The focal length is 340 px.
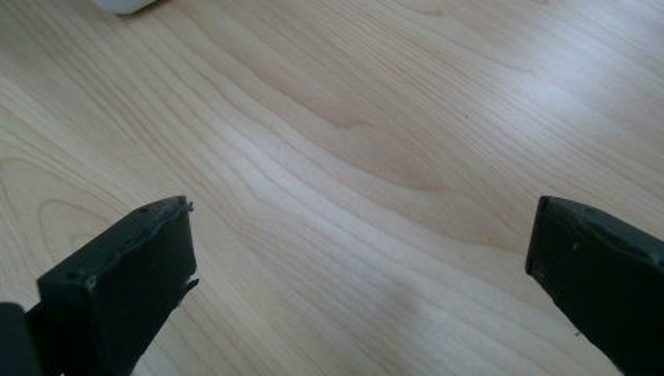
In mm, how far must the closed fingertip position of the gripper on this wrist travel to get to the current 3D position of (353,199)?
44

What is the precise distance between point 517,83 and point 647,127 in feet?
0.25

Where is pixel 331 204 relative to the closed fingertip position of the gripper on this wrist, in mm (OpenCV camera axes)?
(-9, 1, 42)

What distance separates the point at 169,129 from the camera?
0.16 m

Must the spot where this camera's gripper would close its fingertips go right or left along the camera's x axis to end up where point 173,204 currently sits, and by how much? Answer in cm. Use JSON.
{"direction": "left", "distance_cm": 4.7}

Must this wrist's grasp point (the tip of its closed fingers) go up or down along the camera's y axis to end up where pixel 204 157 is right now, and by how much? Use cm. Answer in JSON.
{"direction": "up", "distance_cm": 2.1}

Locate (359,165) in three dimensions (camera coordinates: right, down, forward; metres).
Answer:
(0.013, -0.011, 0.164)

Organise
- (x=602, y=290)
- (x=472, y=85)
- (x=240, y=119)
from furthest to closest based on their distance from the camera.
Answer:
1. (x=472, y=85)
2. (x=240, y=119)
3. (x=602, y=290)

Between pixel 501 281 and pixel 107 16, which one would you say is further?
pixel 107 16

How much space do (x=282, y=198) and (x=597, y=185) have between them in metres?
0.16

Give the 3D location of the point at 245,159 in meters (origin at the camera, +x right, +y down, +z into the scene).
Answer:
(-0.040, -0.013, 0.159)

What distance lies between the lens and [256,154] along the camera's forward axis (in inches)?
6.32

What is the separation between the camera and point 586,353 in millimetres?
141

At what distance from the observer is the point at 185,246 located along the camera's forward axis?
0.278 ft

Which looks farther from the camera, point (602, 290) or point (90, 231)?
point (90, 231)

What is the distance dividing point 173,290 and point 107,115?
0.401ft

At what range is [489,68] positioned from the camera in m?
0.20

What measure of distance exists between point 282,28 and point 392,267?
0.466ft

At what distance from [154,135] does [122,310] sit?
11.7cm

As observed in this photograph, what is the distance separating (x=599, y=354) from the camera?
0.14 metres

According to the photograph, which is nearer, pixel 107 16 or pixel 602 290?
pixel 602 290

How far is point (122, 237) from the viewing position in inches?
2.64

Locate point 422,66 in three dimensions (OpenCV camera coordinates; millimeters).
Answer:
(51, -68, 191)

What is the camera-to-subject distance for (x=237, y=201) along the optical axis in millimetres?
151

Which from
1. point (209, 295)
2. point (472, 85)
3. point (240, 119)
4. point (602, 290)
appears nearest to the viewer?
point (602, 290)

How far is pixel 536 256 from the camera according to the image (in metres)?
0.09

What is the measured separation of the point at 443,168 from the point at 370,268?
0.06 metres
